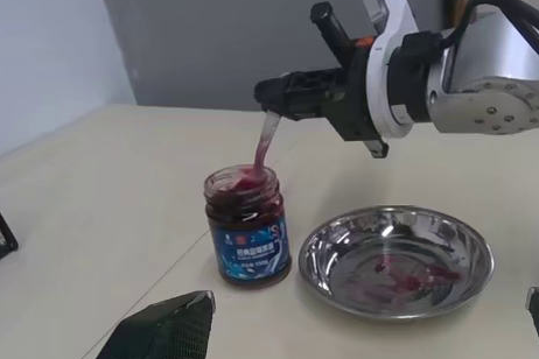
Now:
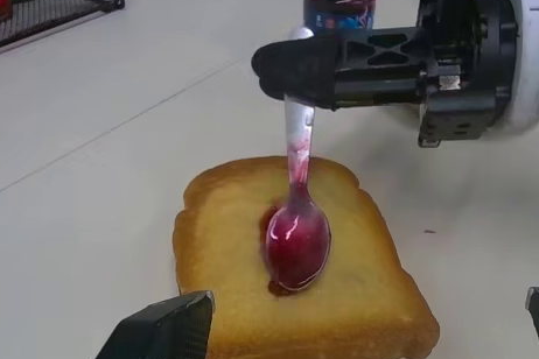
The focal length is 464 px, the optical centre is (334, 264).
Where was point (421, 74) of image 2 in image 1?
moved
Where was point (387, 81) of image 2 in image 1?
moved
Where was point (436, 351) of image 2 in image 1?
out of view
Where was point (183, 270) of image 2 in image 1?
out of view
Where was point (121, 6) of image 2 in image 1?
[15, 248]
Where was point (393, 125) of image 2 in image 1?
[333, 336]
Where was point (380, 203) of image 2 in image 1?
out of view
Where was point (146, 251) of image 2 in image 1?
out of view
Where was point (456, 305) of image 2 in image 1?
out of view
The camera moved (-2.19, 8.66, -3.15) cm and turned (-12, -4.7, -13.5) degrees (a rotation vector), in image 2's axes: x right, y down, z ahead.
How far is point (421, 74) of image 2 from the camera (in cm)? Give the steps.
Same point in image 1: it moved, so can't triangulate
Depth by eye ~ 18.3 cm
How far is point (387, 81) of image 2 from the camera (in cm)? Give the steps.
Same point in image 1: it moved, so can't triangulate
Depth by eye ~ 18.4 cm
